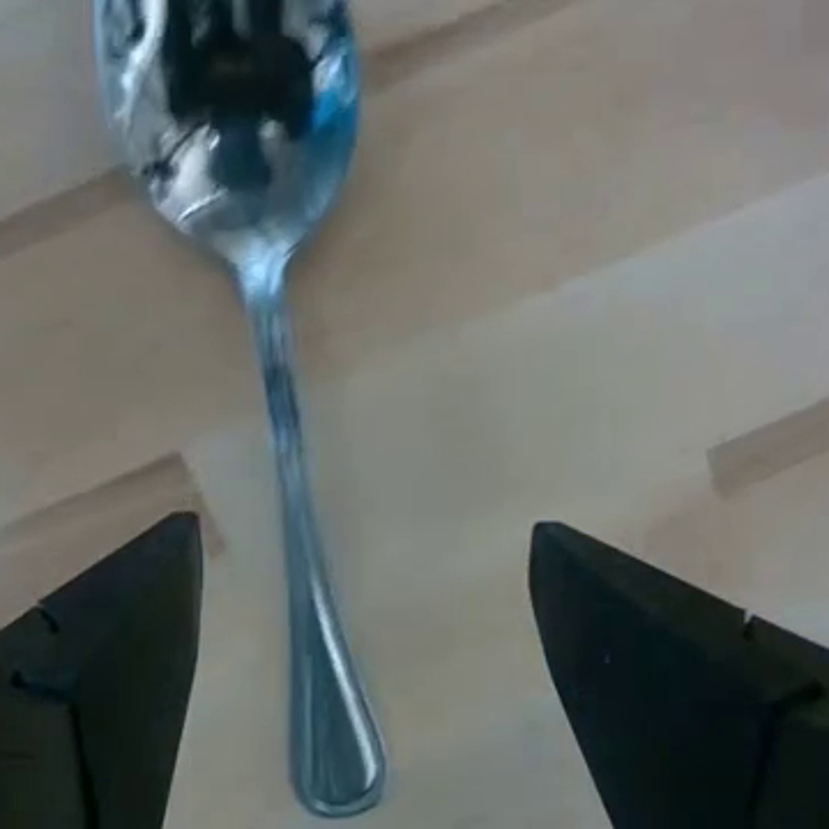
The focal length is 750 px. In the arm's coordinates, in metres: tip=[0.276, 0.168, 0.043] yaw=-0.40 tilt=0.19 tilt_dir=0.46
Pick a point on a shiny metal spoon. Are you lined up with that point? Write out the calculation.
Shiny metal spoon: pixel (252, 277)
Spot straight below the gripper: (333, 479)
Offset right in the image ≈ -0.016 m
Offset up in the image ≈ 0.040 m
Image right, in the arm's axes = (cos(yaw), sin(yaw)) = (cos(-0.40), sin(-0.40)) = (0.921, -0.389)
Image up, in the arm's axes = (-sin(yaw), cos(yaw)) = (0.389, 0.921)
Move = offset right × image right + offset up × image up = -0.016 × (0.921, -0.389) + 0.040 × (0.389, 0.921) = (0.001, 0.043) m
Target = tip + move = (0.276, 0.168) + (0.001, 0.043) = (0.277, 0.211) m
Distance to move = √(0.001² + 0.043²) = 0.043 m
Lined up (within 0.02 m)? 0.043 ≥ 0.02, so no
